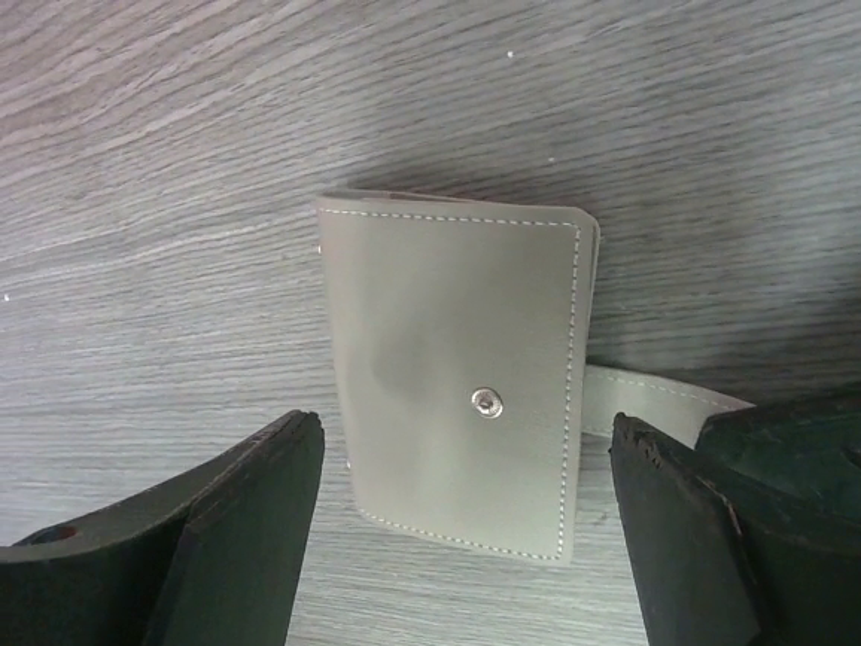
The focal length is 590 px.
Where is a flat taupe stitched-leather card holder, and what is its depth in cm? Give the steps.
Location: (449, 387)
Opposite edges: (333, 366), (746, 402)
Size in the image = √((746 − 333)² + (402 − 366)²) = 415 px
Physical size ≈ 11.7 cm
Distance = focal length × physical size ÷ size in the image = 590 × 11.7 ÷ 415 = 16.6 cm
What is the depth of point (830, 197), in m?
0.126
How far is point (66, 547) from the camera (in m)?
0.066
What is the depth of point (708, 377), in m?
0.152
